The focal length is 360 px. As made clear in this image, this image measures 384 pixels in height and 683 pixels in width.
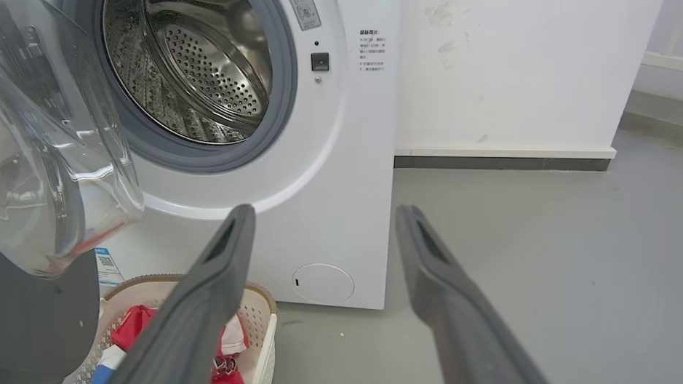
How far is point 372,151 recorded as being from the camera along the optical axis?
496mm

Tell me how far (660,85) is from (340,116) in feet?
5.175

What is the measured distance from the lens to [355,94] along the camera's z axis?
45.4 centimetres

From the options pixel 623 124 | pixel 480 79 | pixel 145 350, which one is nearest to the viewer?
pixel 145 350

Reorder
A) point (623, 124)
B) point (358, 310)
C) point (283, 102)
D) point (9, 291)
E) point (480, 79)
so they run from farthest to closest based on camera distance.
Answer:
point (623, 124)
point (480, 79)
point (358, 310)
point (283, 102)
point (9, 291)

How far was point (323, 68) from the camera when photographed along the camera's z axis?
45.7 centimetres

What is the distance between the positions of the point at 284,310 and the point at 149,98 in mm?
548

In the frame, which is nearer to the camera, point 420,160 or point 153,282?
point 153,282

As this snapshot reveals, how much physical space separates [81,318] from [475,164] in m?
1.101

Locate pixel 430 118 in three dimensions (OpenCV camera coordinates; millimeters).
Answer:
(263, -221, 1088)

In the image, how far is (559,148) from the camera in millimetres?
1108

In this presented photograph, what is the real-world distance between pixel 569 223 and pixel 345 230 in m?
0.671

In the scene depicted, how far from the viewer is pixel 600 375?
60.4cm

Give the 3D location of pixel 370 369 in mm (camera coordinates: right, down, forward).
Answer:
(49, 307, 621)

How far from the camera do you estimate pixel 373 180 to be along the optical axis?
52.2 centimetres

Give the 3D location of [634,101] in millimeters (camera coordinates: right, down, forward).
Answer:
(1139, -353, 1437)

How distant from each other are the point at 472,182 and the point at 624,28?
53.5 cm

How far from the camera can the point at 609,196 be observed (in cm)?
102.3

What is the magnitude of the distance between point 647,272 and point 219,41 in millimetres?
1078

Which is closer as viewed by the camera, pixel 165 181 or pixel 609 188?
pixel 165 181

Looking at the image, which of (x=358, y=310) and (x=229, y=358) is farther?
(x=358, y=310)

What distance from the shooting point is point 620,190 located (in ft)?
3.420

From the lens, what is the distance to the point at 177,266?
0.666m
